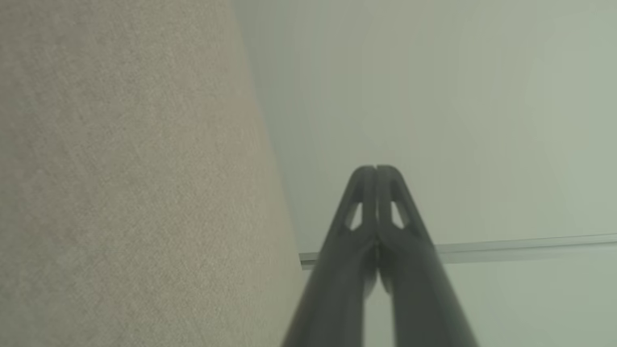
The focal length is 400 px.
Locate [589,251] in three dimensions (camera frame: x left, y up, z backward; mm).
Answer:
(-695, -200, -879)

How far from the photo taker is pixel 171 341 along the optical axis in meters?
0.256

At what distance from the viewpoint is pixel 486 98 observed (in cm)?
72.7

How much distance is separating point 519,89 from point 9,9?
2.477 feet

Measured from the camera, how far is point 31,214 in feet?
0.565

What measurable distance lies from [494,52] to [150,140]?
645mm

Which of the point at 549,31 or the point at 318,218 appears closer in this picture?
the point at 549,31

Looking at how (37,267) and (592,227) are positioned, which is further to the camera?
(592,227)

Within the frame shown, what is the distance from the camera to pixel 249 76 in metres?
0.434

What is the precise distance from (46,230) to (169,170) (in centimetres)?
9.0

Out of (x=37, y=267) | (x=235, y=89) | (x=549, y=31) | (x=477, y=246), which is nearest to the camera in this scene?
(x=37, y=267)

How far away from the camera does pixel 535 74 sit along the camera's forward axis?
67.8cm

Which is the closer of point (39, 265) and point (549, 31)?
point (39, 265)

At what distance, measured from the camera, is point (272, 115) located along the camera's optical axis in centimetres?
83.7

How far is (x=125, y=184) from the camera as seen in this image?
223 millimetres

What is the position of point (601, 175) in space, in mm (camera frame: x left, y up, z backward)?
(-638, -8, -760)

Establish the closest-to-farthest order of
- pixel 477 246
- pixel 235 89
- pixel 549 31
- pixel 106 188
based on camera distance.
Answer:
pixel 106 188, pixel 235 89, pixel 549 31, pixel 477 246

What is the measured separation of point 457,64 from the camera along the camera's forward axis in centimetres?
70.5

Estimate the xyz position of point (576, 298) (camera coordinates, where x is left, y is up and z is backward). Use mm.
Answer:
(-723, -348, -971)

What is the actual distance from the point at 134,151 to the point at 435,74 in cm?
62.5

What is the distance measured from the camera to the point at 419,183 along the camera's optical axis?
2.832 feet

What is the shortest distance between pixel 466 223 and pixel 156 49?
821 millimetres

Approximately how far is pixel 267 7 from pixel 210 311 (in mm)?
581
